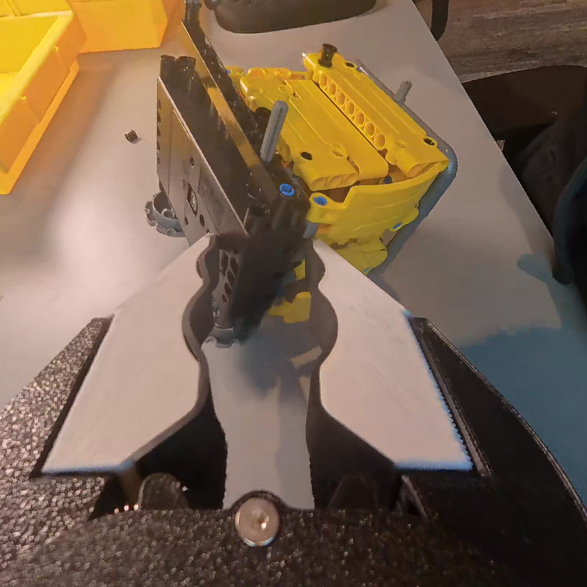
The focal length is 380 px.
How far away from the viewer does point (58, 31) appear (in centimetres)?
31.9

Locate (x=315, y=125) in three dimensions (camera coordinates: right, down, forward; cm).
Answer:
(0.8, -7.3, 16.3)

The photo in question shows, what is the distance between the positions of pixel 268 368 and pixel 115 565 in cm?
16.5

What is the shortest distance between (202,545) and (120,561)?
0.033 ft

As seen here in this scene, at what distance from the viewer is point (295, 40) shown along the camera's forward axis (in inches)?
15.60

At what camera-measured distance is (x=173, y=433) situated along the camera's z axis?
0.220 ft

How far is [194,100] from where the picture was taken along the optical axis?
6.04 inches

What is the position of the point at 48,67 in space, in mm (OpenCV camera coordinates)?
(-212, -195, 304)

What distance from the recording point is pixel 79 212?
0.28 m

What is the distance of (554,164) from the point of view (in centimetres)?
26.3

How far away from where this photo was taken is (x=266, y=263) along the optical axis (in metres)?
0.14

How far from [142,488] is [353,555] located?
0.03 m

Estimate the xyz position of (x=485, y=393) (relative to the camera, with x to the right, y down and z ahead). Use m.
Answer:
(0.037, 0.019, 0.079)

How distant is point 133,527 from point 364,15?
0.51m

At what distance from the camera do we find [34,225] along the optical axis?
0.884 ft

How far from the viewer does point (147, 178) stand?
0.29m
